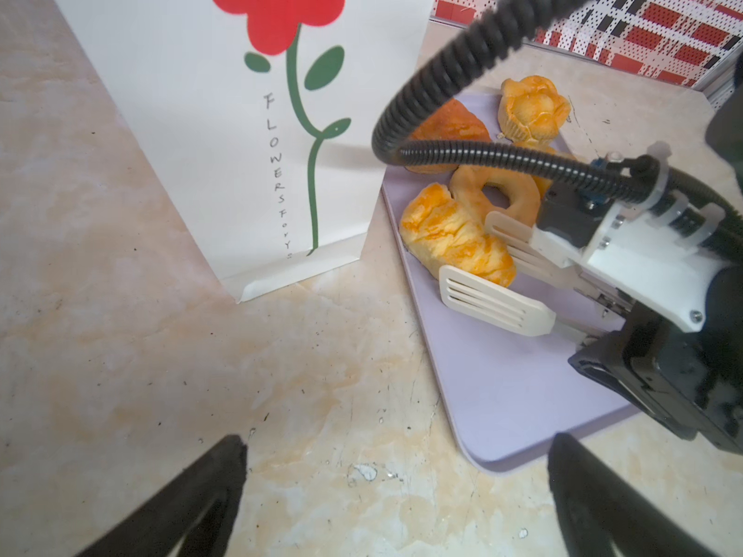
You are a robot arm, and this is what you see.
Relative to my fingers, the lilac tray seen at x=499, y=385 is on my right.
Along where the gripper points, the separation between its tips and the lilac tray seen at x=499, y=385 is 14 cm.
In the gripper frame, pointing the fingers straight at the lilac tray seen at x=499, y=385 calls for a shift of 9 cm to the right and 11 cm down.
